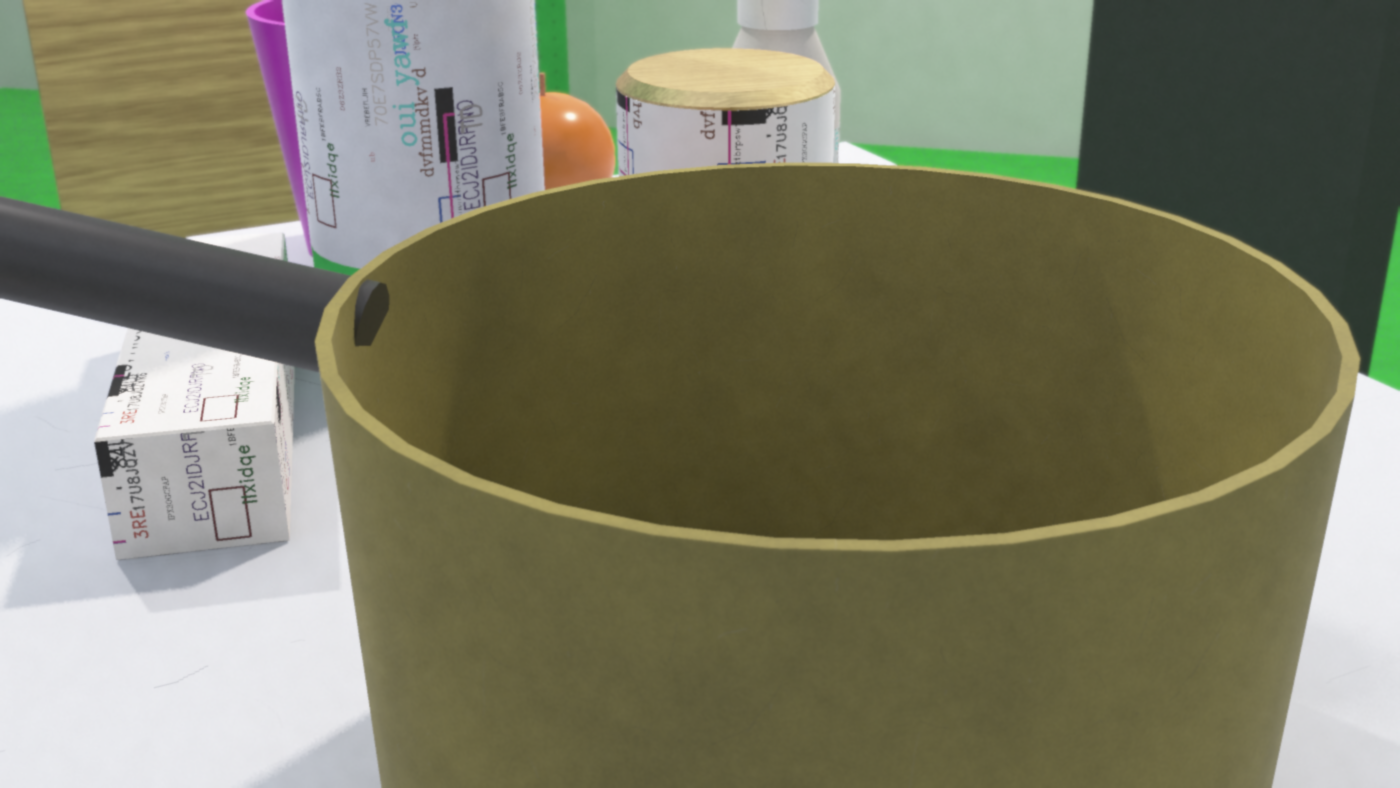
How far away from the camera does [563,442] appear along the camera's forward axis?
0.406m

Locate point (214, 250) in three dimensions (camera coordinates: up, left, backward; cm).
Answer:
(3.0, 10.2, -32.8)

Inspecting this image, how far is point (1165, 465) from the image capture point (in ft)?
1.225

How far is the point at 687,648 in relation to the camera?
0.234 meters

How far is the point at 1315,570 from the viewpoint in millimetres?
281

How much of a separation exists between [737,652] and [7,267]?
189 millimetres

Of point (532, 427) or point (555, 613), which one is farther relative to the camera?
point (532, 427)

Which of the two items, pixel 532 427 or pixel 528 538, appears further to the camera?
pixel 532 427

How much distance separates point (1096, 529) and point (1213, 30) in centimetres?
190.3

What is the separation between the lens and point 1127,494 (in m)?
0.388

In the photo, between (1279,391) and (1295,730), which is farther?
(1295,730)

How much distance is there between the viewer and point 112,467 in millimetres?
436

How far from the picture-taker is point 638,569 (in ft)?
0.755

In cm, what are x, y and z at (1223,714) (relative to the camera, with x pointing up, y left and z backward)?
(-5.4, -8.8, -26.2)

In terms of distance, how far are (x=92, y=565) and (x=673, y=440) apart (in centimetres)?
17.2

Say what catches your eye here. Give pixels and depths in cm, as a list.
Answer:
- pot (794,424): 42.9 cm

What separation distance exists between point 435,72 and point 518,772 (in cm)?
32.0

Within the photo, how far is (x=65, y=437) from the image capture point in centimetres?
52.3
